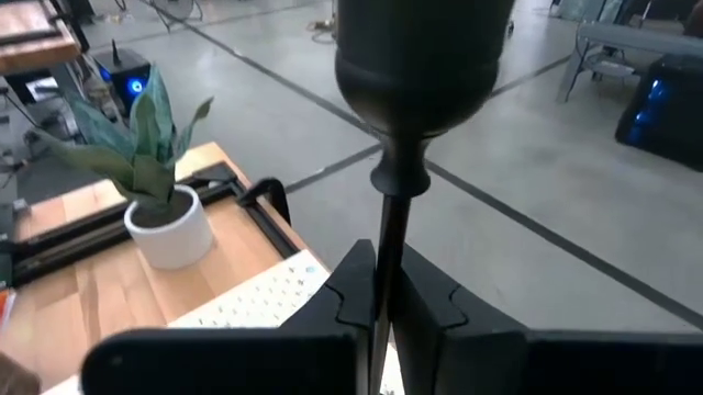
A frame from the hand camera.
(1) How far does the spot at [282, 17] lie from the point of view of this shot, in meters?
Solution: 4.83
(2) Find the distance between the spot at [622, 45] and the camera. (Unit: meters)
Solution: 2.17
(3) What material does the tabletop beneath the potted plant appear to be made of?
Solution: Light-coloured wood
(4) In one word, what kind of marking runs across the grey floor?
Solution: Lines
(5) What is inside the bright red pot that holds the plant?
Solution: The plant's pot is white, not red.
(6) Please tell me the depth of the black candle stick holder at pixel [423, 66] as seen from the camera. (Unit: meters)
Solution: 0.06
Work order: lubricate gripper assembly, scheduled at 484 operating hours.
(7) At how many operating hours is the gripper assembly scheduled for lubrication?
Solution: The gripper assembly is scheduled for lubrication at 484 operating hours.
